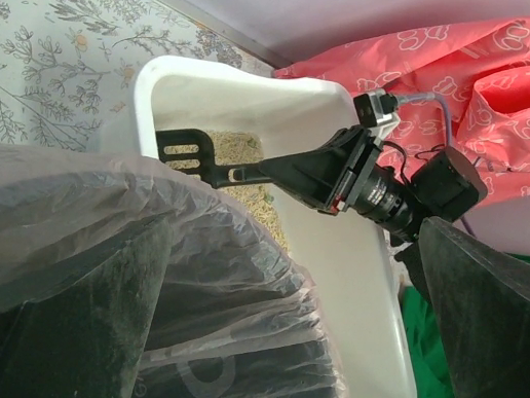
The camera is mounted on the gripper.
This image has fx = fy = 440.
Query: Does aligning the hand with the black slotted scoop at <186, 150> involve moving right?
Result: nope
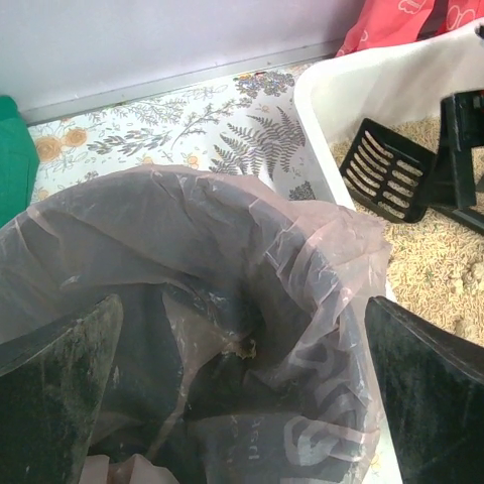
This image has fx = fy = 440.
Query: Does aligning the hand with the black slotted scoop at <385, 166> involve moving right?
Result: yep
